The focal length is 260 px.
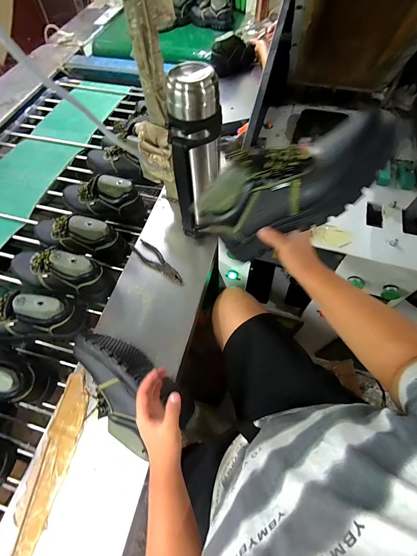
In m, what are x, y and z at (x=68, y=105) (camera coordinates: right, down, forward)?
(-0.725, -0.895, 1.365)

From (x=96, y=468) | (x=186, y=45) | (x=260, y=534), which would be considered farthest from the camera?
(x=186, y=45)

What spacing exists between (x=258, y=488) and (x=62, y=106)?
1.753 m

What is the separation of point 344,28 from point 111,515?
121.7cm

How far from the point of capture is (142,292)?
0.728 m

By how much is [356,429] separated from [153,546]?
1.042ft

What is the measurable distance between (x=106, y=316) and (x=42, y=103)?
136.2 cm

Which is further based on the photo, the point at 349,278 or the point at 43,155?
the point at 43,155

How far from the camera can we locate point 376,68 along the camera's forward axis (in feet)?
2.314

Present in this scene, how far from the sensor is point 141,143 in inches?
27.95

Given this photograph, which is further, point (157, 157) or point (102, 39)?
point (102, 39)

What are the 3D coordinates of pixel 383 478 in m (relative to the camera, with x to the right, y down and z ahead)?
(0.137, 0.156, 0.206)

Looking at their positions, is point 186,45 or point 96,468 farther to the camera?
point 186,45

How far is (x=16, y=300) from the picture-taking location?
0.610 meters

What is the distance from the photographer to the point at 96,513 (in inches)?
20.05

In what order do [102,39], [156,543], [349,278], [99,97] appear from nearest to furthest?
1. [156,543]
2. [349,278]
3. [99,97]
4. [102,39]

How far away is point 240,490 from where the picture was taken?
33.1 centimetres

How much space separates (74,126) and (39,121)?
180 mm

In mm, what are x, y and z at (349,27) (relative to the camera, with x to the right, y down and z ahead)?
(350, -620, 653)

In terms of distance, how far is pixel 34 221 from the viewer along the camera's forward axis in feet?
3.057

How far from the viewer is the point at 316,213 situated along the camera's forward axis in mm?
360

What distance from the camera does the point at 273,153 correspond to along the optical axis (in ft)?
1.191

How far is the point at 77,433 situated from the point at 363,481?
56.1 centimetres
